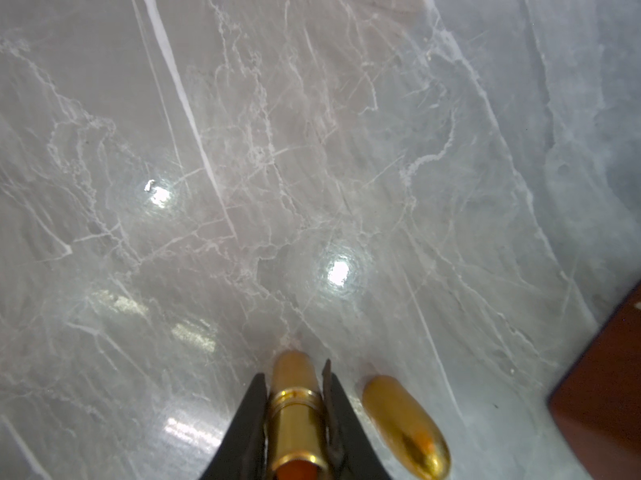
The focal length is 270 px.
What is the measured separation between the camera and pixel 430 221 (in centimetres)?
13.1

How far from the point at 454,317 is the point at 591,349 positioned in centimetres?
6.5

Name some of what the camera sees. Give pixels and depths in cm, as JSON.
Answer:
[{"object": "gold lipstick", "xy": [293, 424], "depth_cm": 7.0}]

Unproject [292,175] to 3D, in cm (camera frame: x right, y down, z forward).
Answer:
(-1.3, -2.8, 12.2)

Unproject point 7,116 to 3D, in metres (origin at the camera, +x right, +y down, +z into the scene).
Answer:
(-0.135, -0.050, 0.102)

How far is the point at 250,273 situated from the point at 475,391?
114mm

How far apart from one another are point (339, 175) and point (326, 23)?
0.226 feet

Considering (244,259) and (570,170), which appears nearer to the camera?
(244,259)

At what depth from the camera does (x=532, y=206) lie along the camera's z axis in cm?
14.0

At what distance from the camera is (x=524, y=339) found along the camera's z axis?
0.14 m

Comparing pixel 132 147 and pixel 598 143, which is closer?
pixel 132 147

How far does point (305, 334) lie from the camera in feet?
0.39

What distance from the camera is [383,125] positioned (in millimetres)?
130

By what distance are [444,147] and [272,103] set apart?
0.276 ft

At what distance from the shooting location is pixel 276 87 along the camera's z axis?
4.81 inches

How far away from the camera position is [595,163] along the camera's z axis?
147 mm

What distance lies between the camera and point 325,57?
12.7 centimetres
